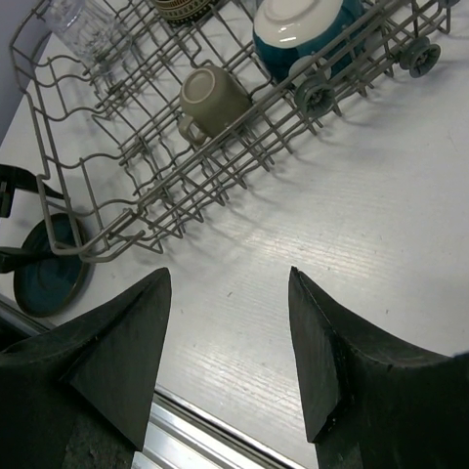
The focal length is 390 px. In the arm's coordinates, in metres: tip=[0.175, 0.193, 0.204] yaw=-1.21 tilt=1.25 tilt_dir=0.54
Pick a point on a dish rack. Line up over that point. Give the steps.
Dish rack: at (132, 181)
Where the gripper would land: (352, 325)
Error right in the image ≈ -0.261 m
Error up in the image ≈ 0.192 m
Image right, in the arm's axes = (cos(yaw), sin(yaw)) = (cos(-1.21), sin(-1.21)) = (0.353, -0.936)
Image up, in the arm's axes = (-sin(yaw), cos(yaw)) = (0.936, 0.353)
Move = error right × image right + error up × image up = -0.261 × (0.353, -0.936) + 0.192 × (0.936, 0.353) = (0.088, 0.312) m
Goal = tip + move = (0.175, 0.193) + (0.088, 0.312) = (0.263, 0.505) m
Distance to move = √(0.088² + 0.312²) = 0.324 m
Already lined up (within 0.02 m)? 0.324 ≥ 0.02, so no
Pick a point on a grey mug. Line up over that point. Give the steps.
Grey mug: at (212, 100)
Where the gripper would land: (352, 325)
Error right in the image ≈ -0.103 m
Error up in the image ≈ 0.219 m
Image right, in the arm's axes = (cos(yaw), sin(yaw)) = (cos(-1.21), sin(-1.21)) = (0.353, -0.936)
Image up, in the arm's axes = (-sin(yaw), cos(yaw)) = (0.936, 0.353)
Move = error right × image right + error up × image up = -0.103 × (0.353, -0.936) + 0.219 × (0.936, 0.353) = (0.169, 0.174) m
Goal = tip + move = (0.175, 0.193) + (0.169, 0.174) = (0.344, 0.367) m
Distance to move = √(0.169² + 0.174²) = 0.243 m
Already lined up (within 0.02 m)? 0.243 ≥ 0.02, so no
